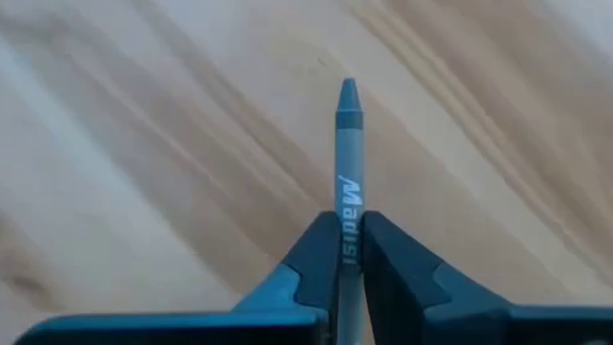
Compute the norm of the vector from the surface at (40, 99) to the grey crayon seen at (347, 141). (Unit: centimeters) ~12.3 centimeters
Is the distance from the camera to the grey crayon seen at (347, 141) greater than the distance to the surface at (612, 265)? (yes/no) No
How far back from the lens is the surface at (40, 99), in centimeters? Depth: 15.3 centimeters.
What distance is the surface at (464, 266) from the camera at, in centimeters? Roughly 14.4 centimeters.
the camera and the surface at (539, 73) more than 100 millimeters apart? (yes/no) Yes
